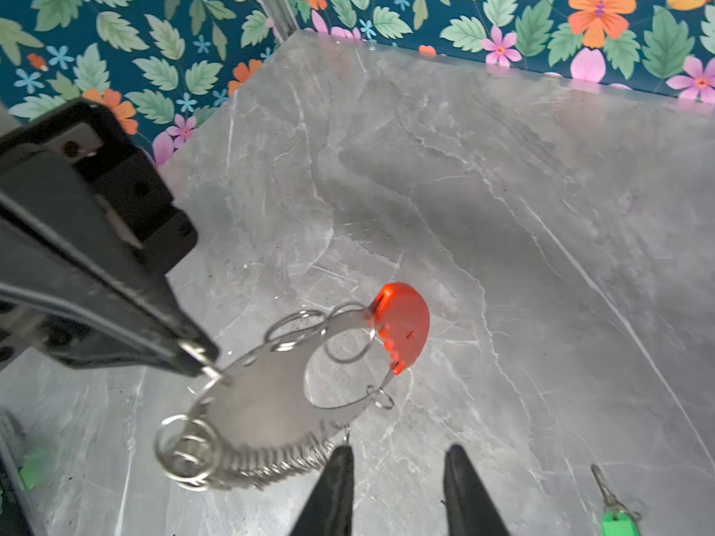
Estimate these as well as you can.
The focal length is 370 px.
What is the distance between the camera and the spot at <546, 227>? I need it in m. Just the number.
0.362

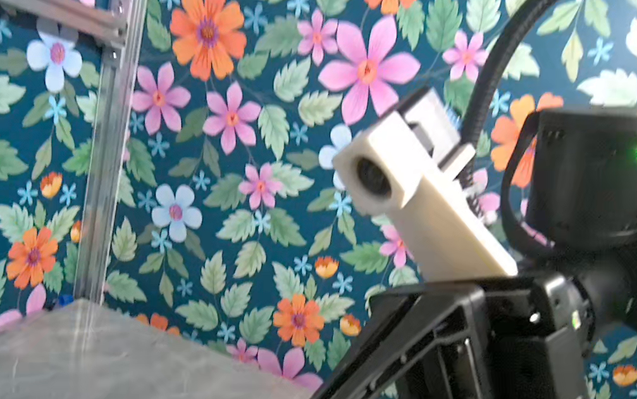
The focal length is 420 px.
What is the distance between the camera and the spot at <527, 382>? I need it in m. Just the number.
0.154

